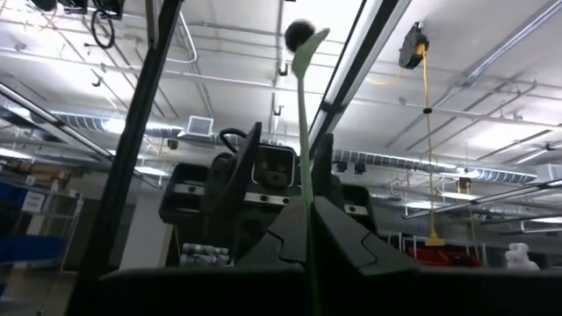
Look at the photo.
**From this vantage point, how far off is the point at (x=508, y=171)?**
4.29 m

**Depth of the point at (x=435, y=82) from the viewer?**
3.19 m

**Judging by depth only, is the point at (x=128, y=40) nearer to the viewer than the point at (x=534, y=16)? Return a boolean.**
false

**Would the point at (x=511, y=29) be more than 2 m from the camera in this shot? Return a boolean.**
true

**From where this photo was taken, how far away is the point at (x=37, y=181)?**
3.18 m

**How far into the scene is the point at (x=407, y=47), counting from the camera?**
2.67 m

